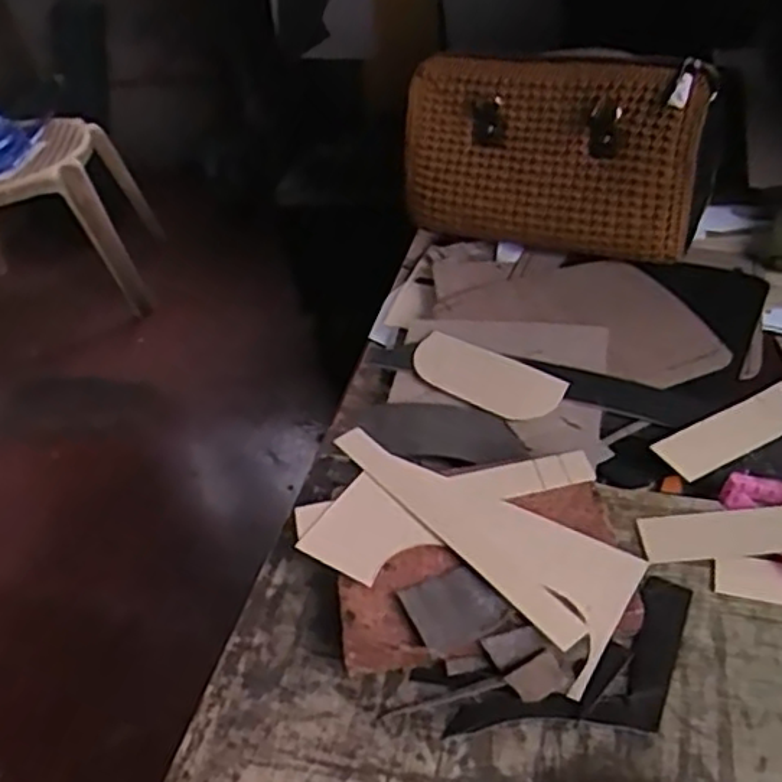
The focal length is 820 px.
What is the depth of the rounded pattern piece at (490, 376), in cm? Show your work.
Opposite edges: (415, 348), (556, 408)
Physical size ≈ 12.8 cm
Size in pixels = sqrt((556 - 415)^2 + (408 - 348)^2) = 153 px
Distance from the camera = focal length * physical size / size in pixels = 820 * 12.8 / 153 = 68.6 cm
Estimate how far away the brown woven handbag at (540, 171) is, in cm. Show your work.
Opposite edges: (405, 165), (710, 185)
Physical size ≈ 29.7 cm
Size in pixels = sqrt((710 - 405)^2 + (185 - 165)^2) = 306 px
Distance from the camera = focal length * physical size / size in pixels = 820 * 29.7 / 306 = 79.6 cm
